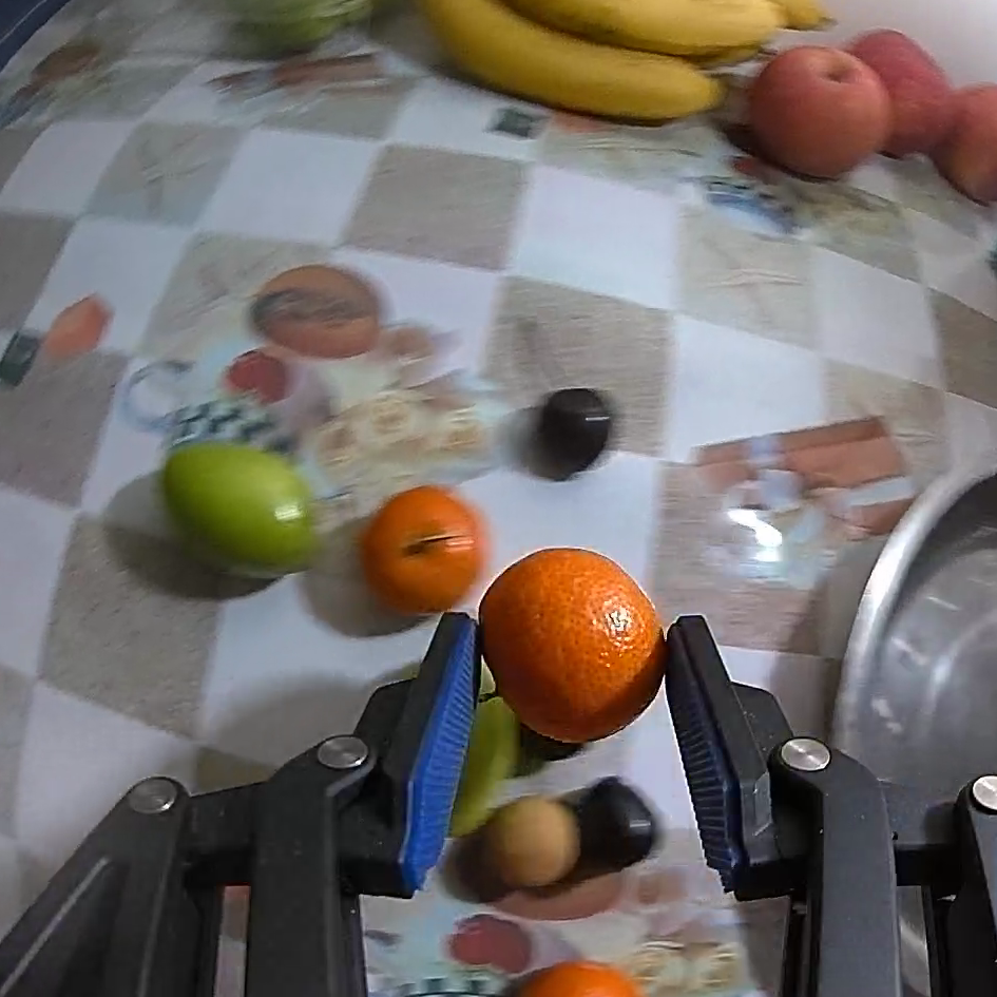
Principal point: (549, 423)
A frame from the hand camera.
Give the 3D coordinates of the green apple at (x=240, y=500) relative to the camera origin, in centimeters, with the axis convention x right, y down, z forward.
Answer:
(-8.9, 1.1, 16.2)
